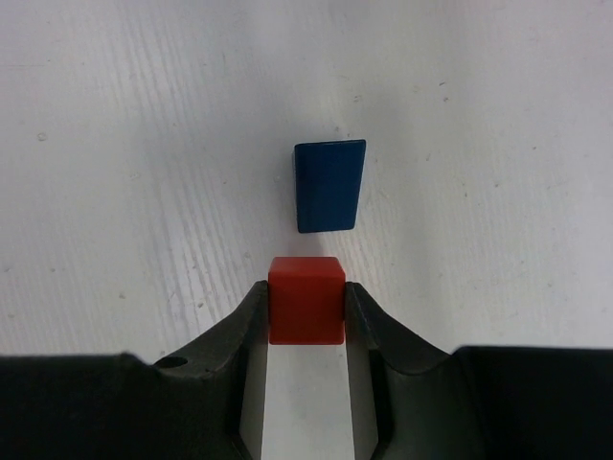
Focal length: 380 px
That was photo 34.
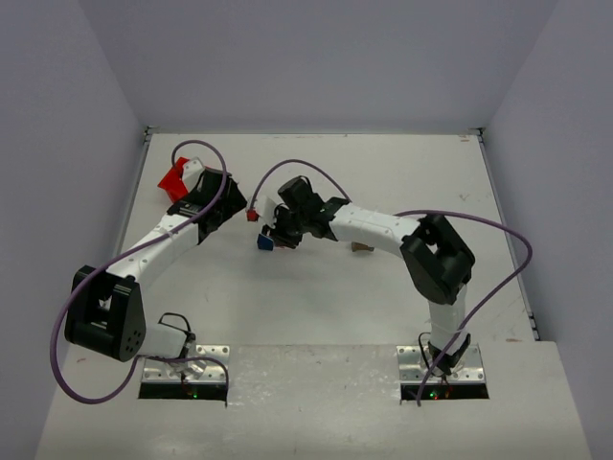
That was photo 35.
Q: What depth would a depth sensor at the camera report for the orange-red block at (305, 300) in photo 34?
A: 14.2 cm
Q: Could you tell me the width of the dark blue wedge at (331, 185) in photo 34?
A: 3.0 cm
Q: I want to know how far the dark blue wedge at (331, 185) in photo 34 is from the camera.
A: 17.3 cm
